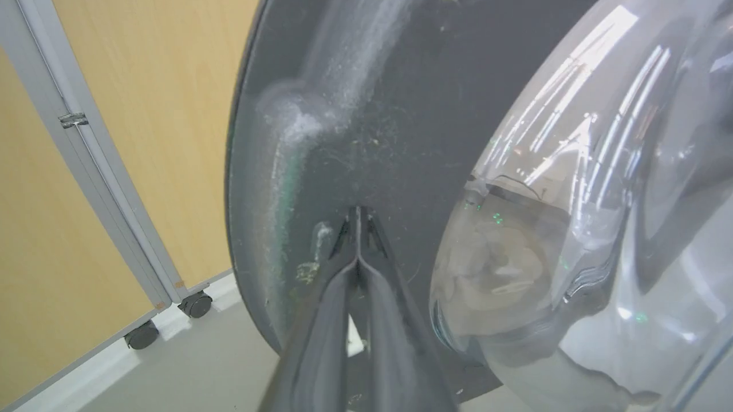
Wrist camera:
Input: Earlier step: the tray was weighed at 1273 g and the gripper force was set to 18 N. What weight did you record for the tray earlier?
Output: 1273 g
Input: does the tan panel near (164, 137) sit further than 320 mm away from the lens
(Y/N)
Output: Y
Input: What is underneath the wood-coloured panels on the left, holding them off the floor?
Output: Black caster wheels are under the panels.
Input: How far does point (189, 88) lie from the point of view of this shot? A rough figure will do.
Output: around 558 mm
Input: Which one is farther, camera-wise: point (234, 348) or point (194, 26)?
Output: point (234, 348)
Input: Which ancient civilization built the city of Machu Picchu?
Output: The Inca
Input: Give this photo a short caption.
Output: Gripper over a dark surface beside clear plastic
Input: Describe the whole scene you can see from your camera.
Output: Your gripper points at a dark grey surface with a curved edge and some pale scuffs. A shiny, transparent object that reflects the lights is on the right. On the left, light wood-coloured panels in grey frames stand on black casters on a pale floor.
